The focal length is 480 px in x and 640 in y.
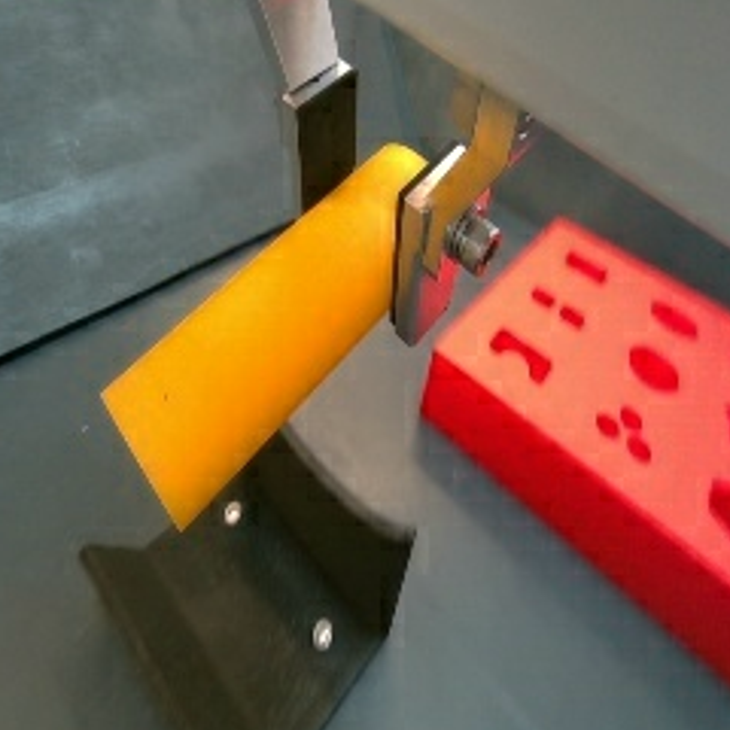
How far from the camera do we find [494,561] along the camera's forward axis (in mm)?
299

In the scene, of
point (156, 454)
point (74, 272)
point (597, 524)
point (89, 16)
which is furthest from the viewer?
point (89, 16)

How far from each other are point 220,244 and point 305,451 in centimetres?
24.2

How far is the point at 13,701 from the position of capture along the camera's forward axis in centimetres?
21.6

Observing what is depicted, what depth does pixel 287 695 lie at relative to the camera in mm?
230

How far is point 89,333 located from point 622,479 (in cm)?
38.1

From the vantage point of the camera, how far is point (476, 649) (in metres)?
0.265

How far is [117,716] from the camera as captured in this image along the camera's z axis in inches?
8.62

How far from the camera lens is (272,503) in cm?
29.0

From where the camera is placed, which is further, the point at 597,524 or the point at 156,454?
the point at 597,524

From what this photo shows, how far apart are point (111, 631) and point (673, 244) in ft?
1.784

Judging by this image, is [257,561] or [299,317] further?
[257,561]

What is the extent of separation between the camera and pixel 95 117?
0.383m

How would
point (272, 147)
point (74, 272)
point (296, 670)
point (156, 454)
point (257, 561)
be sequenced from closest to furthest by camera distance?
1. point (156, 454)
2. point (296, 670)
3. point (257, 561)
4. point (74, 272)
5. point (272, 147)

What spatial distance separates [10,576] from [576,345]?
14.81 inches

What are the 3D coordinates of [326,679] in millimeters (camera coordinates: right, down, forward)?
(-19, 118, 237)

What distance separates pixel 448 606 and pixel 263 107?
403 millimetres

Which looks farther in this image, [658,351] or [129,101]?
[129,101]

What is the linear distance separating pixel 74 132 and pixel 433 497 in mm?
354

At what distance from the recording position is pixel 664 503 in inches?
10.93

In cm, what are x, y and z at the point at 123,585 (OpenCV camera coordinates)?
(-11.7, 8.0, 22.5)

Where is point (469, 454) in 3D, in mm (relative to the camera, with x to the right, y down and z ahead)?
(75, 48, 344)

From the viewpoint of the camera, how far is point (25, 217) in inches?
13.55
